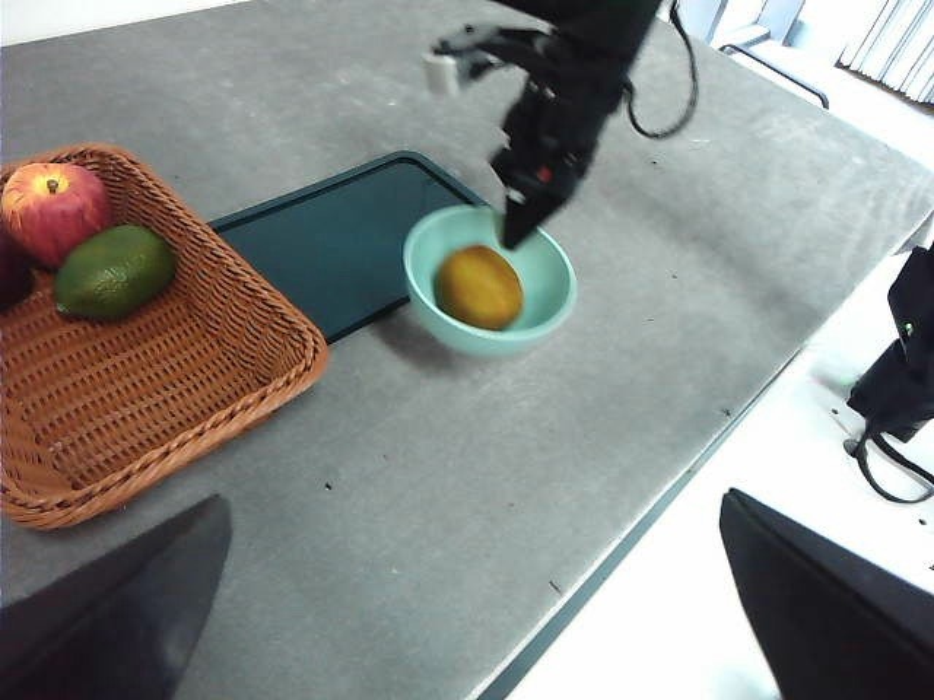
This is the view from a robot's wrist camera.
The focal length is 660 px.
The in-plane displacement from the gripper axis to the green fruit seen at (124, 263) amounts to 9.4 in to the left and 1.2 in down.
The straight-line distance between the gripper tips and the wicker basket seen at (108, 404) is 15.3 in.
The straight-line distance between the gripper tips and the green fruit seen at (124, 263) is 16.2 in.
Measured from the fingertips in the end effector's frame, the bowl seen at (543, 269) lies 2.0 in to the right, 2.0 in down and 16.0 in forward.
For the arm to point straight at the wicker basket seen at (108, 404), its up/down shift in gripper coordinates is 4.4 in down.
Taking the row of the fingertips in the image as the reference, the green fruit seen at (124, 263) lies above it.
